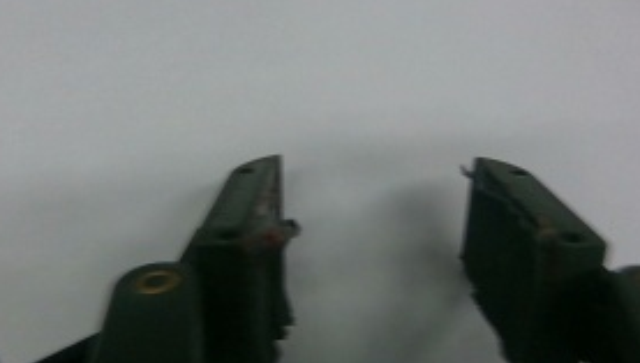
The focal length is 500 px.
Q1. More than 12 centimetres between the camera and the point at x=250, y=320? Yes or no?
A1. no

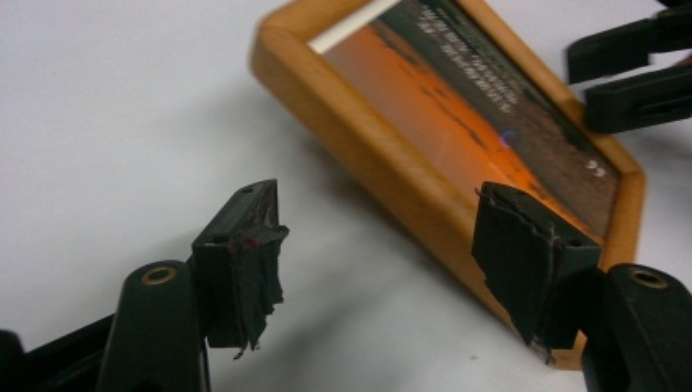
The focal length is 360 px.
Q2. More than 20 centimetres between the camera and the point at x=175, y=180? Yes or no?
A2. no

